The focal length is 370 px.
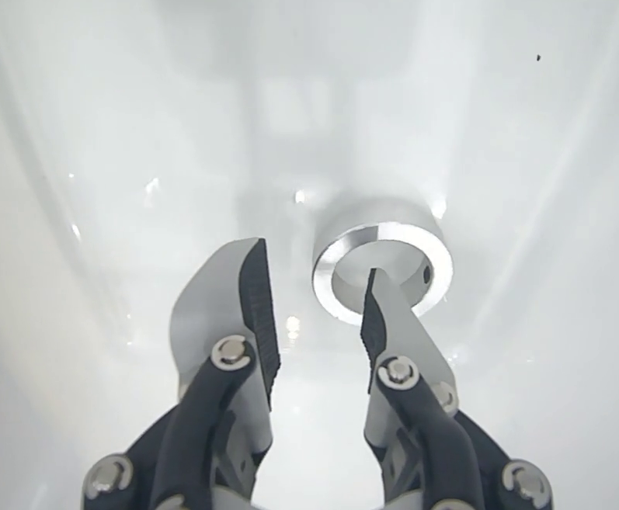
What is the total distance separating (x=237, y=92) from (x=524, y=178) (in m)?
0.09

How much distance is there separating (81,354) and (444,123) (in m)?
0.19

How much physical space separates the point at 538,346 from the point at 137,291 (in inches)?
7.14

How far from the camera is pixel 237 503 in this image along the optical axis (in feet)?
0.20

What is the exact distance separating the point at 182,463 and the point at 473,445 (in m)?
0.06

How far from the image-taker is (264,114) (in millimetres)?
111

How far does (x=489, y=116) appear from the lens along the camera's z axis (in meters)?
0.11

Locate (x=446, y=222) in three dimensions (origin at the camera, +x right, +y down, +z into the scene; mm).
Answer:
(47, -11, 128)

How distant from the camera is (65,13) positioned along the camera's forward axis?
0.320ft

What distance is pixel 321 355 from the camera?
176mm

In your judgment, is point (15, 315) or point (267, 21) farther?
point (15, 315)

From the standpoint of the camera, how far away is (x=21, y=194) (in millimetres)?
130

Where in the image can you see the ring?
(386,225)

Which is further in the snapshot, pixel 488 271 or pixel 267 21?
pixel 488 271

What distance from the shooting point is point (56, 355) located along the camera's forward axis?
0.605ft

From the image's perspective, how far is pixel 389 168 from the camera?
0.12 m

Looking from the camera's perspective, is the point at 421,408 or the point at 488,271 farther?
the point at 488,271

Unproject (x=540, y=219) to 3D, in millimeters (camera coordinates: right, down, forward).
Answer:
(80, -13, 127)
